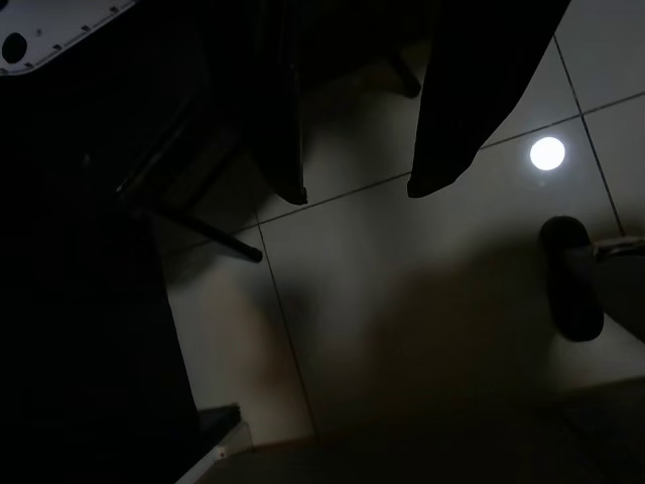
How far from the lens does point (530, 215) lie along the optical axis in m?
0.591

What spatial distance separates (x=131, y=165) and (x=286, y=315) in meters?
0.409

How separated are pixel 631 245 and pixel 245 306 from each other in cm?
55.7

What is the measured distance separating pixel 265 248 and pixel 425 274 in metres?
0.276

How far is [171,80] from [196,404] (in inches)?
23.33

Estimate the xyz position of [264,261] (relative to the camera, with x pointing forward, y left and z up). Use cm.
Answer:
(70.2, 10.2, -2.2)

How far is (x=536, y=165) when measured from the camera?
0.590 meters

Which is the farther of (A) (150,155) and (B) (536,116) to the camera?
(B) (536,116)

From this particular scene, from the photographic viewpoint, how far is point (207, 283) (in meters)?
0.731

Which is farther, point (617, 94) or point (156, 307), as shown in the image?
point (156, 307)

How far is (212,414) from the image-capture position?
2.269 ft

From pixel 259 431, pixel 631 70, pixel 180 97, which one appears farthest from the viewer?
pixel 259 431

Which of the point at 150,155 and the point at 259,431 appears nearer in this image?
the point at 150,155

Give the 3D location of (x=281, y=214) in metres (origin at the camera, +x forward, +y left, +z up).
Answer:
(0.696, 0.072, 0.060)

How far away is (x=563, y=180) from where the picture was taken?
580 mm

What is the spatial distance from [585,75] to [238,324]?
2.216ft

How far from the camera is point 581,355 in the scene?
566 mm

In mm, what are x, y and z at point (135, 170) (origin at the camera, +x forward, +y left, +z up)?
(340, 160, 67)

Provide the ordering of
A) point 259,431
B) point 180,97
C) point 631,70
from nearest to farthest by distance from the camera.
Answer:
1. point 180,97
2. point 631,70
3. point 259,431

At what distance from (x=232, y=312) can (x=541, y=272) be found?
0.509m

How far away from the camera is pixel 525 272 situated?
59.0 centimetres

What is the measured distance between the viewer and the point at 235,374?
0.713 m

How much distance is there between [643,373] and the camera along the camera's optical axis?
0.543 meters
